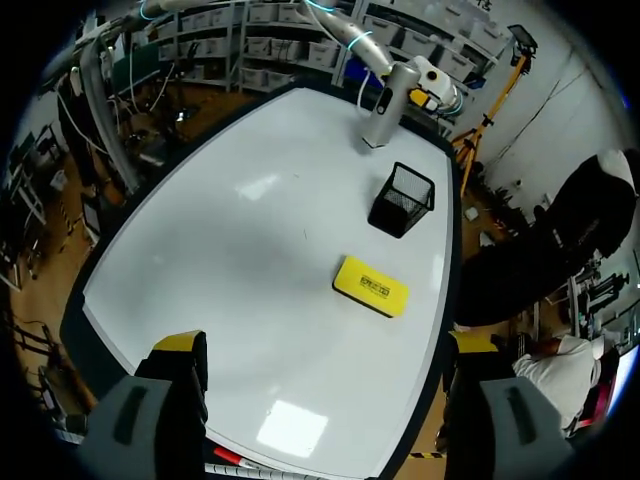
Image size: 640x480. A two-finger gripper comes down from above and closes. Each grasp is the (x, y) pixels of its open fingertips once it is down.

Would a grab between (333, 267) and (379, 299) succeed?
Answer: No

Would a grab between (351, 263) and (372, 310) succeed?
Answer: No

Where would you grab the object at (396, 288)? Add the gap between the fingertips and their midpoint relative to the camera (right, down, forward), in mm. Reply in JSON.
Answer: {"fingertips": [[349, 312], [371, 263]], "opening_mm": 86, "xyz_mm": [54, 62, 302]}

